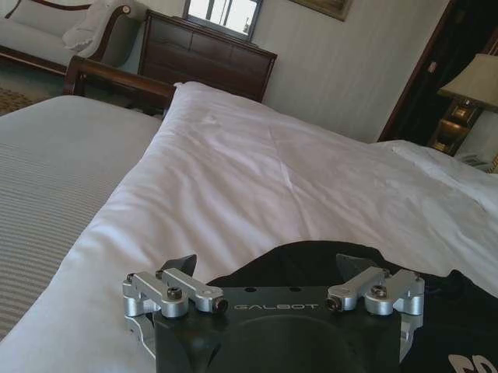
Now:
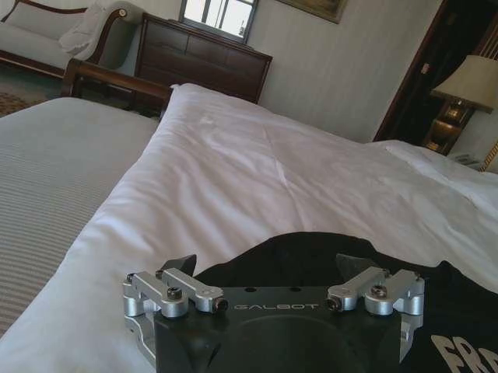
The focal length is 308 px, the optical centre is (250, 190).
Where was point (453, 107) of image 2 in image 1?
[460, 107]
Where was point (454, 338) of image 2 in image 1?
[473, 357]
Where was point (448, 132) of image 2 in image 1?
[455, 132]
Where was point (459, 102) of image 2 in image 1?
[467, 102]
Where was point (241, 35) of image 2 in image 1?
[246, 32]
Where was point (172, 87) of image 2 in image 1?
[175, 85]
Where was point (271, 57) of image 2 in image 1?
[275, 55]
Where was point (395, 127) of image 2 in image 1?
[401, 127]
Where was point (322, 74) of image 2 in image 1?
[327, 73]
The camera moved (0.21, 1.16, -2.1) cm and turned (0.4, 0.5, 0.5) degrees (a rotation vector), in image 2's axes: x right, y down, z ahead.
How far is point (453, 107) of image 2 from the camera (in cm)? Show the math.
Match in image 1: (460, 107)
Lens distortion: small
With the camera's turn undone = (460, 107) rotated by (-0.4, -0.5, -0.5) degrees = (455, 108)
Parallax in x = 455 - 453 = 2 px, too small to triangulate
Estimated depth ≈ 234.1 cm
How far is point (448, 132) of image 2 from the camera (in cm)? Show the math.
Match in image 1: (455, 132)
Lens distortion: small
With the camera's turn undone = (455, 132) rotated by (-0.4, -0.5, -0.5) degrees = (450, 133)
Parallax in x = 450 - 448 = 2 px, too small to triangulate
Estimated depth ≈ 233.2 cm
